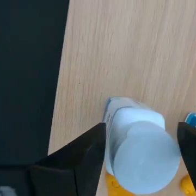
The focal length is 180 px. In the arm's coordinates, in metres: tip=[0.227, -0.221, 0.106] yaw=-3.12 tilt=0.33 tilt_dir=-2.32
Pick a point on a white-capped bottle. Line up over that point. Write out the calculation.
White-capped bottle: at (142, 152)
Going straight down, the gripper lands at: (141, 128)
Error right in the picture ≈ -0.007 m
Error up in the picture ≈ -0.004 m
Picture right, in the arm's axes = (cos(yaw), sin(yaw)) = (cos(-3.12), sin(-3.12)) = (-1.000, -0.022)
Picture up, in the arm's axes = (-sin(yaw), cos(yaw)) = (0.022, -1.000)
Move = error right × picture right + error up × picture up = -0.007 × (-1.000, -0.022) + (-0.004) × (0.022, -1.000) = (0.007, 0.004) m
Target = tip + move = (0.227, -0.221) + (0.007, 0.004) = (0.234, -0.217) m
Distance to move = √(0.007² + 0.004²) = 0.008 m
Lined up before the move (within 0.02 m)? 0.008 < 0.02, so yes
